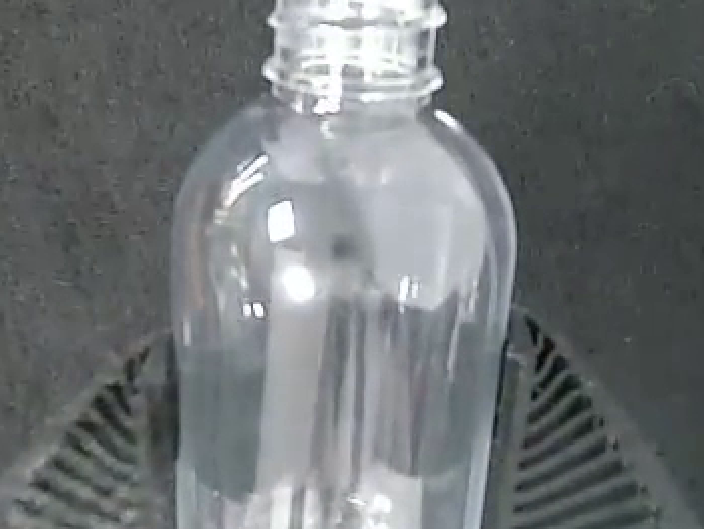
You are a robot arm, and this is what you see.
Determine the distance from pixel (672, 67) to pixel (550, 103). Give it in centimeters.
2.9 cm
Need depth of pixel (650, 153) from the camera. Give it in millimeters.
207 mm
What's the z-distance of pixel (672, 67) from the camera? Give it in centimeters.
20.7 cm
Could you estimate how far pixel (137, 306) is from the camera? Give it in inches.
8.4 in
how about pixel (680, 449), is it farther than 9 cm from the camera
yes
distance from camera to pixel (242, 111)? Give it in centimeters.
21.4 cm
